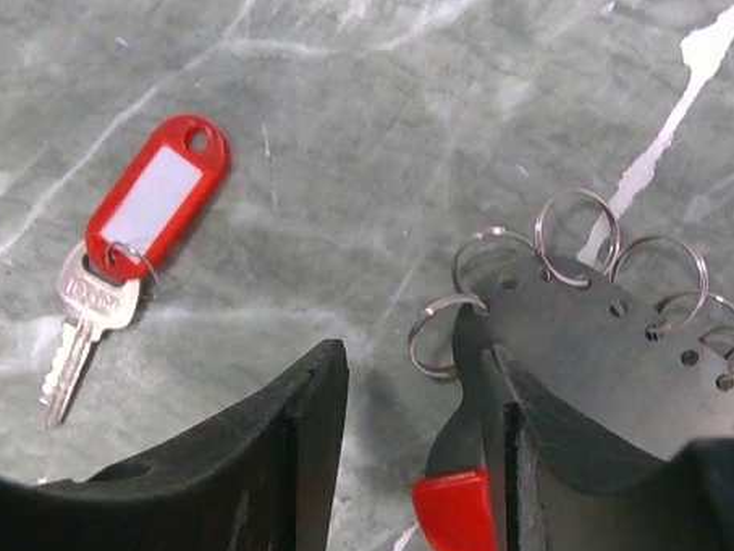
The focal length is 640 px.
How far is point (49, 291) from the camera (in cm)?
17.4
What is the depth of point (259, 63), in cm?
16.5
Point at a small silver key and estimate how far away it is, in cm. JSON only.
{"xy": [99, 307], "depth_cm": 17.1}
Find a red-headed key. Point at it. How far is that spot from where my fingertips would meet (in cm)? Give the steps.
Where the fingertips would meet: pixel (424, 350), depth ≈ 14.9 cm
Red-headed key: pixel (160, 193), depth ≈ 16.5 cm
Ahead = object depth − fingertip depth = 16.5 − 14.9 = 1.6 cm
Right of the fingertips ≈ -6.9 cm
Down from the fingertips ≈ -3.9 cm
Distance = √(ahead² + right² + down²) = √(1.6² + (-6.9)² + (-3.9)²) = 8.1 cm
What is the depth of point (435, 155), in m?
0.16
